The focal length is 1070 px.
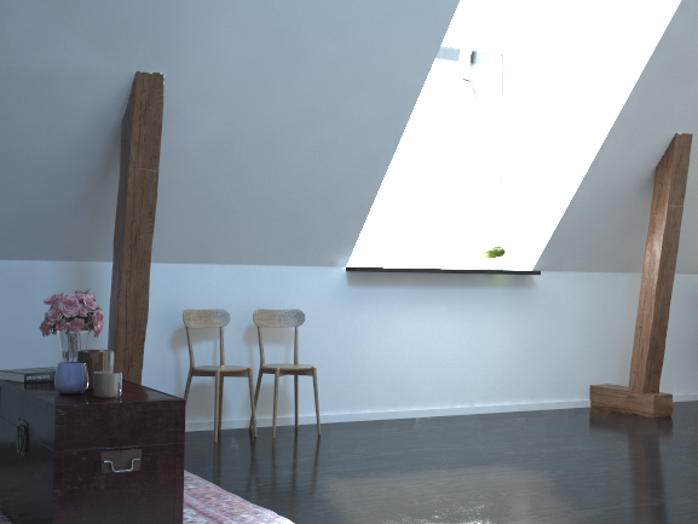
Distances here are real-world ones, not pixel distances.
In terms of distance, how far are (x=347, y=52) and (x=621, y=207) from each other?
2578mm

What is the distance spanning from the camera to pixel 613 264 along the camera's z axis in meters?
7.60

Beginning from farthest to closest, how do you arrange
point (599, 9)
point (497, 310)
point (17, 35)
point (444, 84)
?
point (444, 84)
point (497, 310)
point (599, 9)
point (17, 35)

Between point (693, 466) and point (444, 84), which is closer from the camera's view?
point (693, 466)

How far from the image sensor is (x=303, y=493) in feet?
14.7

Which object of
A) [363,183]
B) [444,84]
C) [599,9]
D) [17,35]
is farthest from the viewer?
[444,84]

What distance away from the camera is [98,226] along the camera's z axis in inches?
226

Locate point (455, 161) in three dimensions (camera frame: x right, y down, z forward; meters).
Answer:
(2.34, -2.21, 23.48)

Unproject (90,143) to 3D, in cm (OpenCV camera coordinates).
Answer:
(-129, -59, 536)

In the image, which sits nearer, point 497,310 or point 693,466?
point 693,466

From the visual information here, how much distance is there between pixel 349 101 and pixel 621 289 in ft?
9.69

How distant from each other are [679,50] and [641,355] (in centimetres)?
203

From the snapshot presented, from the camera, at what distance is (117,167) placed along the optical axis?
5518mm

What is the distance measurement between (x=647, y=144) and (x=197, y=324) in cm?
310

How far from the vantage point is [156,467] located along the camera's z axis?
3.52 meters

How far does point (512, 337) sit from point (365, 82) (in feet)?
7.66

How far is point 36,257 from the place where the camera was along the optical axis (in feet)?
18.8

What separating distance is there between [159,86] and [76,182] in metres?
0.69

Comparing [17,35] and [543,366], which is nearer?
[17,35]

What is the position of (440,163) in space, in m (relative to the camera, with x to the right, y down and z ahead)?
(2.01, -2.15, 23.39)

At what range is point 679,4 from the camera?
6.15m

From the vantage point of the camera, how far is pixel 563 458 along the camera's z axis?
5414 mm

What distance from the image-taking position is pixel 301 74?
5.54 m
